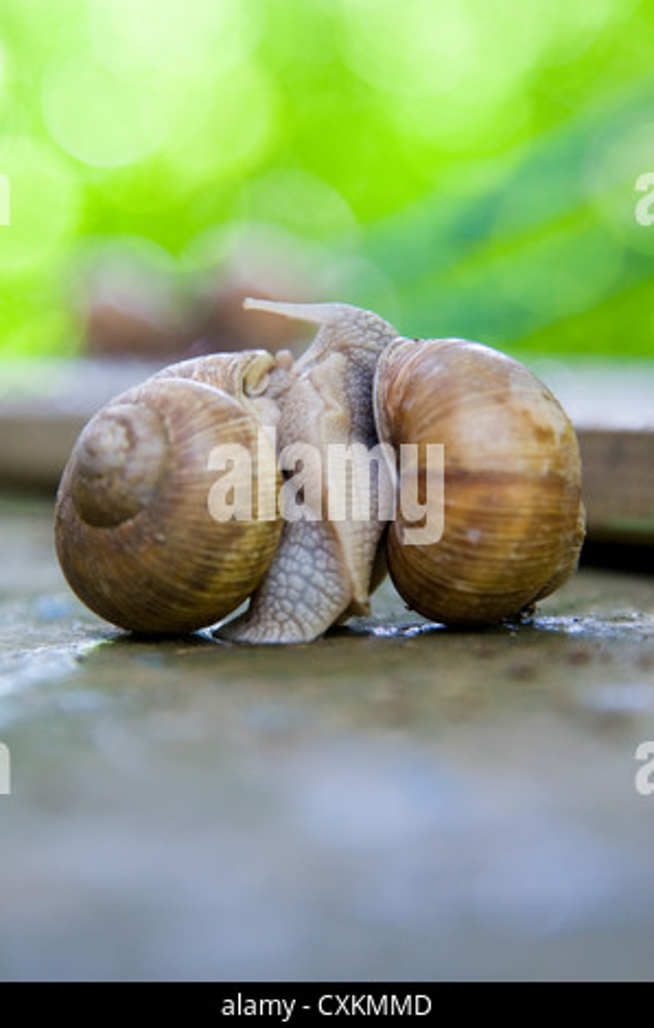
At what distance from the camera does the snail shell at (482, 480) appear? Depth: 23.6 centimetres.
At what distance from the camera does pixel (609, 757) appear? Depth: 19.1 centimetres.
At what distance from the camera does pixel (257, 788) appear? Depth: 18.4 centimetres.
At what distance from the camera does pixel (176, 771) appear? Depth: 18.9 centimetres.
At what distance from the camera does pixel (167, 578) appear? Depth: 23.8 centimetres.
